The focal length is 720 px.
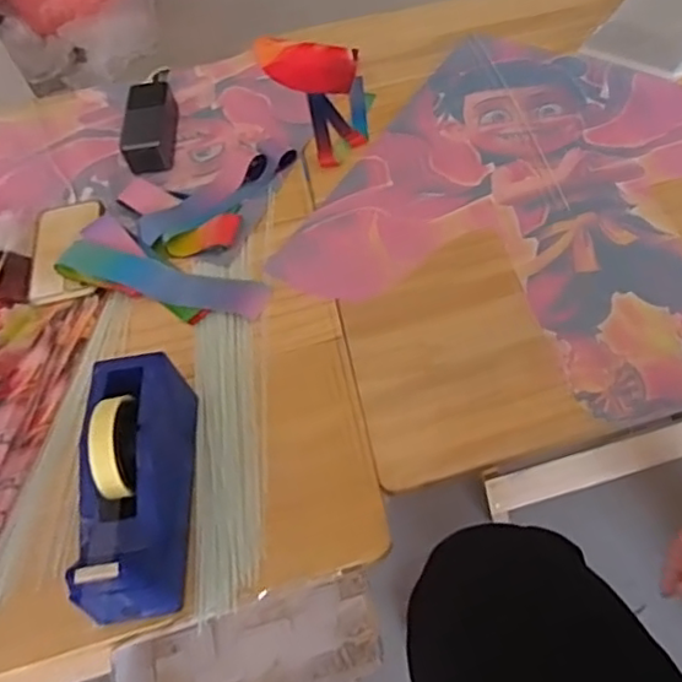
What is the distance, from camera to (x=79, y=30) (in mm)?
1879

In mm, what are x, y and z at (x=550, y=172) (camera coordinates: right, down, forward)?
(263, -212, 848)

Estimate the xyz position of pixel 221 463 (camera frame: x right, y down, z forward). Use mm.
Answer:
(-106, 108, 713)

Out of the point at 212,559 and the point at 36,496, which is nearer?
the point at 212,559

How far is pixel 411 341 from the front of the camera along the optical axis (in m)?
0.75

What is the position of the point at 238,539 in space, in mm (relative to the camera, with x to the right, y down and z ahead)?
(-83, 167, 672)

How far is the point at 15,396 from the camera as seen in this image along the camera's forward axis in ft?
2.56

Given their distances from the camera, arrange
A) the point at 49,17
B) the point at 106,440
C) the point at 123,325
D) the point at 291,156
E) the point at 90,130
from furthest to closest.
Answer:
1. the point at 49,17
2. the point at 90,130
3. the point at 291,156
4. the point at 123,325
5. the point at 106,440

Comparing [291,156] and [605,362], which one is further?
[291,156]

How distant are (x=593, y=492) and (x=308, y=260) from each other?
0.57 metres

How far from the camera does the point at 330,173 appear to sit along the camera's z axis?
901mm

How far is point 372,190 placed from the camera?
34.61 inches

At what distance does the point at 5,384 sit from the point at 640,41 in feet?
2.90

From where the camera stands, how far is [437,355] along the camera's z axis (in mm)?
734

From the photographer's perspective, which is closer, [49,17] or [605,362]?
[605,362]

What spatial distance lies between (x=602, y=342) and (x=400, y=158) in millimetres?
354

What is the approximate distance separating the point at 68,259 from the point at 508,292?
0.49 meters

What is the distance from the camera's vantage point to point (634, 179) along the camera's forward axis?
2.676ft

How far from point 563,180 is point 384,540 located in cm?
47.2

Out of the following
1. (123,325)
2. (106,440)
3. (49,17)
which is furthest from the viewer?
(49,17)

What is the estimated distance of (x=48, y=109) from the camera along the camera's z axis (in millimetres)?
1048

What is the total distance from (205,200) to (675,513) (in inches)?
31.86

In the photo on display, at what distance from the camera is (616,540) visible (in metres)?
1.04
